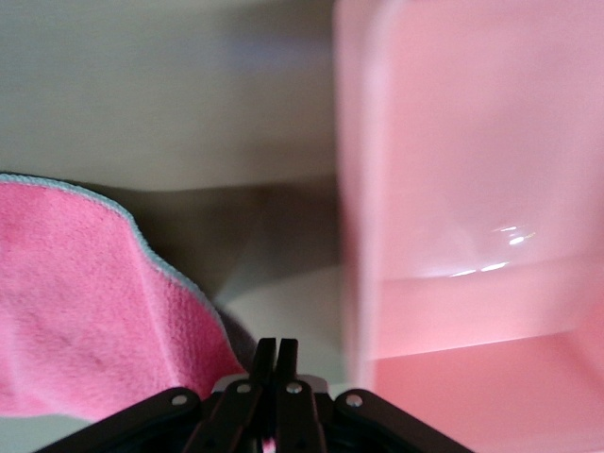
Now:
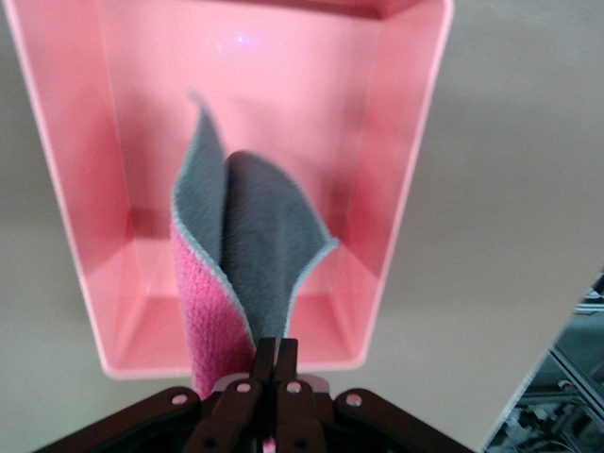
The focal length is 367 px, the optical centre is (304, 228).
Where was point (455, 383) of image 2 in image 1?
out of view
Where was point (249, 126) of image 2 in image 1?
[525, 164]
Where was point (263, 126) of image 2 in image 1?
[545, 161]
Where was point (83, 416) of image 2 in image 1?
out of view
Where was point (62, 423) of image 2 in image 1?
out of view
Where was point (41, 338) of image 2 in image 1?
hidden
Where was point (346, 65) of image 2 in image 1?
out of view
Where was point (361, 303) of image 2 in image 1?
out of view
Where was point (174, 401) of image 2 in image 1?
on the gripper
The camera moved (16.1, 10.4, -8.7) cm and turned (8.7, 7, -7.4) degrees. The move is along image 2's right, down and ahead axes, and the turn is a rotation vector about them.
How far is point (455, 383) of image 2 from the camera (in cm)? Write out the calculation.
Same point in image 1: out of view, so can't triangulate
Depth ≈ 56.8 cm
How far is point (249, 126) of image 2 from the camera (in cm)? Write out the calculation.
Same point in image 1: (525, 164)
Lens distortion: small
With the camera's turn undone = (525, 164) rotated by (-8.7, -7, 7.4) degrees = (469, 247)
Shift in x = 469 - 249 = 220 px
Pixels from centre = 469 - 304 = 165 px
Depth = (focal length × move right - pixels from centre × move ahead) / shift = (367 × 16.1 - 165 × (-8.7)) / 220 = (5908.7 - (-1435.5)) / 220 = 7344.2 / 220 = 33.4 cm
